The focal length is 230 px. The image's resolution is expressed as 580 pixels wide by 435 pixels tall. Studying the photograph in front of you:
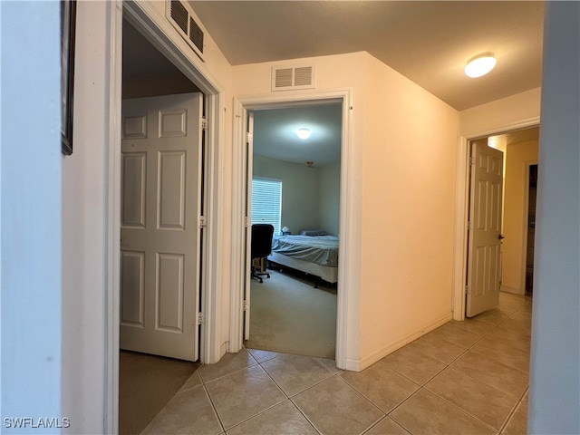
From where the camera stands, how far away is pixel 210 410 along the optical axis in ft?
4.41

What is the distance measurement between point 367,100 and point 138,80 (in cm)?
205

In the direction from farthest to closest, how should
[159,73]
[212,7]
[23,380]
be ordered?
[159,73]
[212,7]
[23,380]

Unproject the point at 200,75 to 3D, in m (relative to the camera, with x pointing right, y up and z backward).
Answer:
(-0.59, 0.94, -1.53)

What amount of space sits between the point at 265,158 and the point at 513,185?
15.3 feet

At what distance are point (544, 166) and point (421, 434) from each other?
4.86 feet

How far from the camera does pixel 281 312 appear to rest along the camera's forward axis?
285cm

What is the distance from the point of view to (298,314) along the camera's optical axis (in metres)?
2.78

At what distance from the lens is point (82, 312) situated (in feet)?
2.64

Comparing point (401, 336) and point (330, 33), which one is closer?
point (330, 33)

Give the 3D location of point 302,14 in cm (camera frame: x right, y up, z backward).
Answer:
(7, 124, -141)

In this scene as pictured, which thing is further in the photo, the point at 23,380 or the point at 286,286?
the point at 286,286

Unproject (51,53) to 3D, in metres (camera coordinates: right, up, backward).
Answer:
(-0.36, 0.25, -0.35)

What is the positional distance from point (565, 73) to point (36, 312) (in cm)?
98

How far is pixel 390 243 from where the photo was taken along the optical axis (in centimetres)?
196

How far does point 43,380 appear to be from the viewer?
352 mm

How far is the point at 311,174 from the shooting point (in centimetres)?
654

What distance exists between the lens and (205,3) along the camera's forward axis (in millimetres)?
1349

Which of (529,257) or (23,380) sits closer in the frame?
(23,380)

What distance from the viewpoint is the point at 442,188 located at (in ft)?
8.00

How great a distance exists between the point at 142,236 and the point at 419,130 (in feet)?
8.50

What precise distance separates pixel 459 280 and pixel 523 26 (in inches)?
89.1

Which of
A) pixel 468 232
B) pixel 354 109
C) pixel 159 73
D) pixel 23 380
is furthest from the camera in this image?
pixel 468 232
